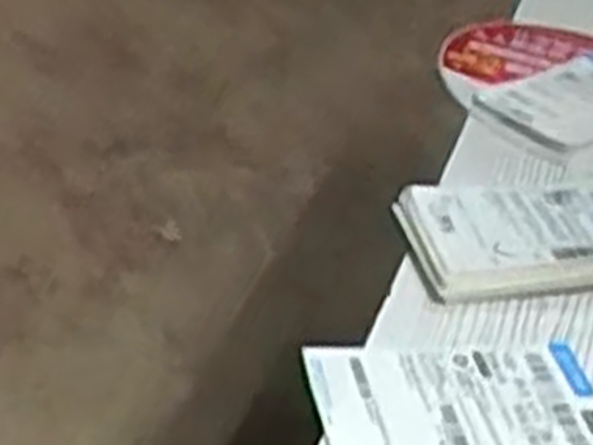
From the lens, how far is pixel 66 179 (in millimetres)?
1751

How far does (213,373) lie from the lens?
1.565 metres

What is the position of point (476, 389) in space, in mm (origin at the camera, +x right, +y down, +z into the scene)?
(81, 75, 511)

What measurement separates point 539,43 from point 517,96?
0.421ft

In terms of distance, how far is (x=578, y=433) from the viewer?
0.494 meters

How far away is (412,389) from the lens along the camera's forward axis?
1.653 ft

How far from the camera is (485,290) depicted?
568 millimetres

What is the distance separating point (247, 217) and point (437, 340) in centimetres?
114.9

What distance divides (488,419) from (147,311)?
112.5 centimetres

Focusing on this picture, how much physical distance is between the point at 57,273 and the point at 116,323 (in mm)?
113

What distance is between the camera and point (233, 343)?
1.556 metres

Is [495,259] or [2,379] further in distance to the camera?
[2,379]

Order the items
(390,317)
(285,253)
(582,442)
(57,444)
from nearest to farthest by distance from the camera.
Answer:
(582,442)
(390,317)
(57,444)
(285,253)

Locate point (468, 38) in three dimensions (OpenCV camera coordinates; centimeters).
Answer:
(12.6, -13.5, 82.6)

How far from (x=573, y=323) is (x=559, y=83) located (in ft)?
0.829

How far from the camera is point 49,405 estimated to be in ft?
4.165

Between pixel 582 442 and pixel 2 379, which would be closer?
pixel 582 442

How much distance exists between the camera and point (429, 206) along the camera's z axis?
0.610 meters

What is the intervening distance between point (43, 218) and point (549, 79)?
1065 millimetres

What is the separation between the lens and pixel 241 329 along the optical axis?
156.7 cm

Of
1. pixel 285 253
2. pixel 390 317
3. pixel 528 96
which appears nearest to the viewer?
pixel 390 317

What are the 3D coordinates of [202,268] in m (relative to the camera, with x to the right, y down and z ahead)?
(-0.138, 0.068, 1.663)

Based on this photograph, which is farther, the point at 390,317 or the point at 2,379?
the point at 2,379
